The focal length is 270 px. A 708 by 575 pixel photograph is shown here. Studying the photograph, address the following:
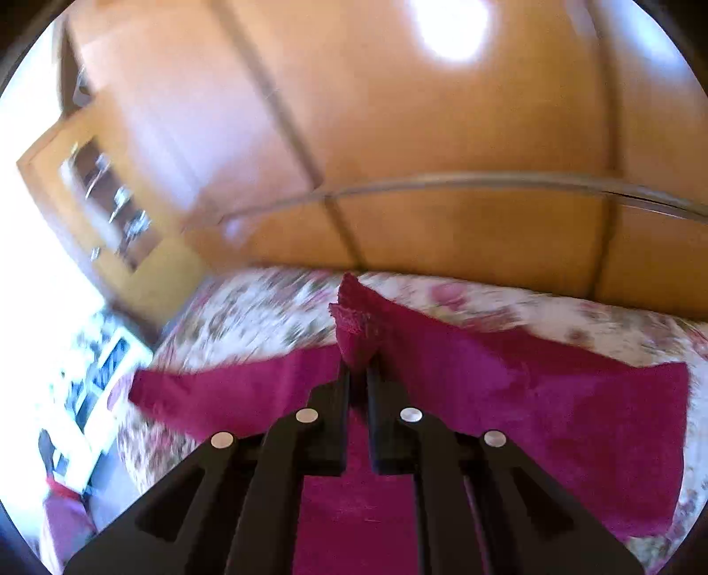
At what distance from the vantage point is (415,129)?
291mm

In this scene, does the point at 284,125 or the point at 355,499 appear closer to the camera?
the point at 355,499

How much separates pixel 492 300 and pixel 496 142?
196 mm

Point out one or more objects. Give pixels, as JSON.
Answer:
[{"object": "lifted sleeve", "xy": [354, 323]}]

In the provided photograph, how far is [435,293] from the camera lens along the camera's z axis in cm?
35.9

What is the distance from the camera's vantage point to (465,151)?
27.9 centimetres

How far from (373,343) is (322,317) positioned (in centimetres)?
28.8

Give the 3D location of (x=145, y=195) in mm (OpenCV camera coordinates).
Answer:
(-1581, -785, 1511)

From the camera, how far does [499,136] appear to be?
0.24 metres

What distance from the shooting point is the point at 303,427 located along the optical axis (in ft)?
0.23

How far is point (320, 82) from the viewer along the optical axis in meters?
0.29

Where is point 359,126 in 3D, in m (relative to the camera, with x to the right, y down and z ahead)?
(0.007, -0.239, 0.324)

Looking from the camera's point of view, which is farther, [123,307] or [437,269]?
[123,307]

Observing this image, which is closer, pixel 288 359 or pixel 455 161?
pixel 455 161

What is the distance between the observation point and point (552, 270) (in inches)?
12.79

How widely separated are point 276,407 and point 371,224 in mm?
328

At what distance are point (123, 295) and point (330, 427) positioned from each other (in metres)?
2.27

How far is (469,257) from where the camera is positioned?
402 mm
